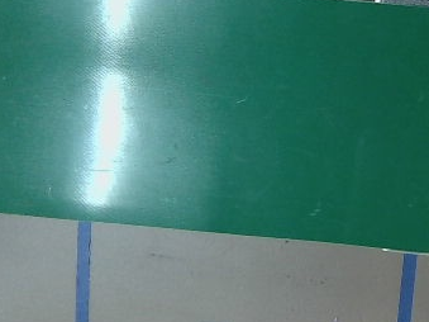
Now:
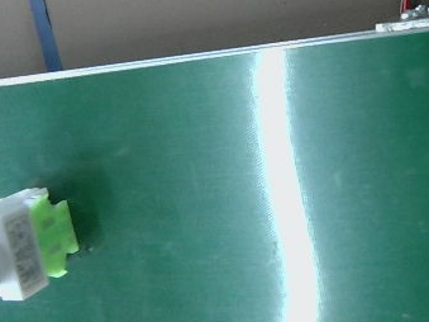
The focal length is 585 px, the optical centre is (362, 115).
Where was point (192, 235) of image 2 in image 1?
[213, 112]
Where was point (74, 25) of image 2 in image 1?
out of view
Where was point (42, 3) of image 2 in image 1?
out of view
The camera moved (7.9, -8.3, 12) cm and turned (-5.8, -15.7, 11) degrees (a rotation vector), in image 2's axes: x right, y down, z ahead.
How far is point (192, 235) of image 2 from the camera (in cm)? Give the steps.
In image 1: (213, 112)
Lens distortion: small
Corrected for the turn = (213, 112) rotated by (5.8, 15.7, -11) degrees = (372, 66)
Parallax in x = 372 − 192 = 180 px
Pixels from centre = 372 − 362 = 10 px
Depth = (focal length × move right − pixels from centre × move ahead) ÷ parallax = (585 × 7.9 − 10 × 12) ÷ 180 = (4621.5 − 120) ÷ 180 = 4501.5 ÷ 180 = 25.0 cm
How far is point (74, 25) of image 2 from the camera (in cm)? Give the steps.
In image 1: out of view, so can't triangulate
Depth ≈ 31.9 cm
